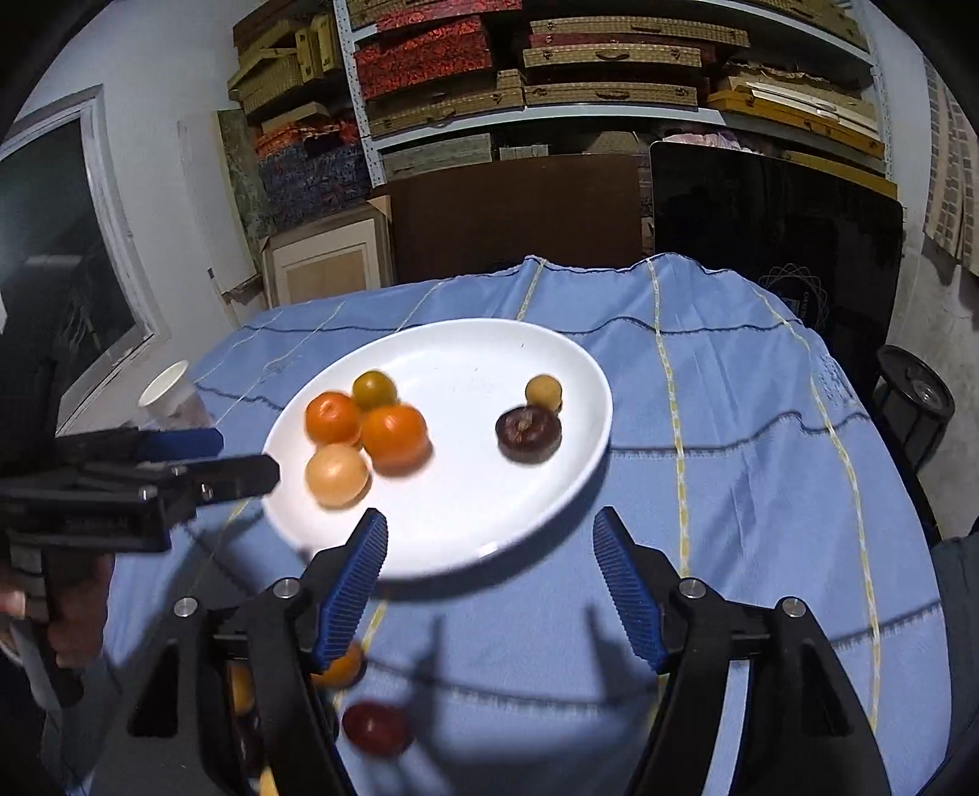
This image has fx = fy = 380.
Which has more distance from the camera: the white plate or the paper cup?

paper cup

